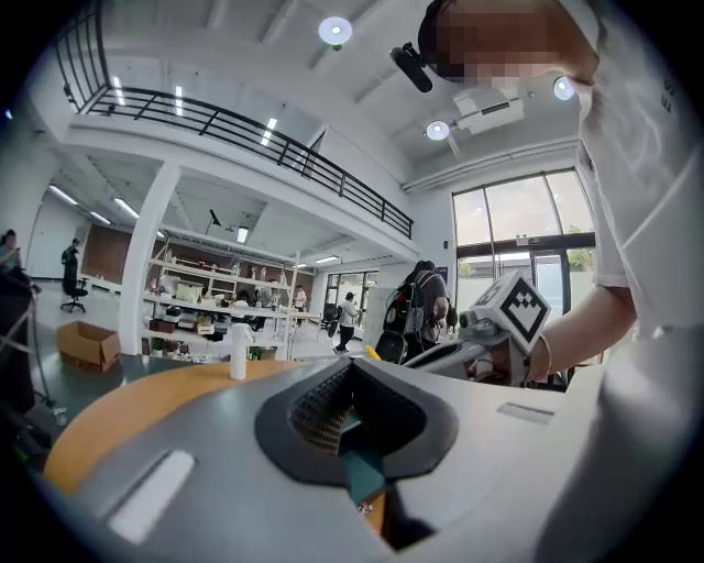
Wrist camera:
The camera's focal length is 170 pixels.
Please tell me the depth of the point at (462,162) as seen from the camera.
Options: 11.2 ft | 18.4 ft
11.2 ft
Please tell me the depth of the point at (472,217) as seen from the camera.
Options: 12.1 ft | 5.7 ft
12.1 ft
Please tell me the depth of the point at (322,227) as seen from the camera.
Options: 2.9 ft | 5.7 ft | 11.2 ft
11.2 ft
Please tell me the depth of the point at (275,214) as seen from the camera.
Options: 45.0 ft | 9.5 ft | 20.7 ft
9.5 ft
